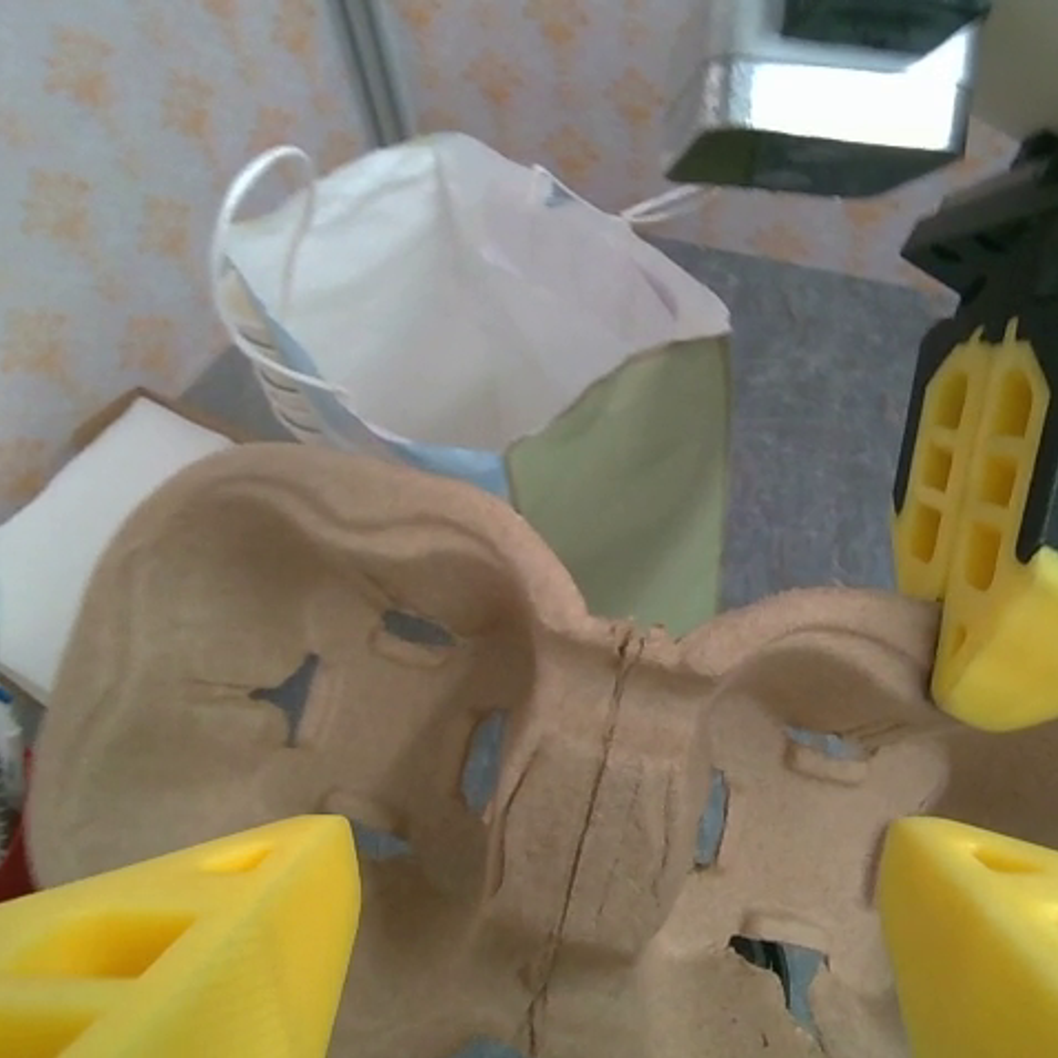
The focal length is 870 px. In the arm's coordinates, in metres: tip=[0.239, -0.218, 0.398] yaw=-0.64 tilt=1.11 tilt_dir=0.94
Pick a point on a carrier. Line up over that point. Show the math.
Carrier: at (605, 731)
Going straight down, the gripper lands at: (630, 970)
Gap right in the picture ≈ -0.003 m
Gap up in the picture ≈ 0.031 m
Picture right, in the arm's axes = (cos(yaw), sin(yaw)) = (cos(-0.64), sin(-0.64)) = (0.802, -0.597)
Picture up, in the arm's axes = (-sin(yaw), cos(yaw)) = (0.597, 0.802)
Move = gap right · picture right + gap up · picture up = -0.003 · (0.802, -0.597) + 0.031 · (0.597, 0.802) = (0.016, 0.027) m
New position = tip + move = (0.239, -0.218) + (0.016, 0.027) = (0.255, -0.191) m
Length of the move = √(0.016² + 0.027²) = 0.031 m
Already lined up (within 0.02 m)? 0.031 ≥ 0.02, so no
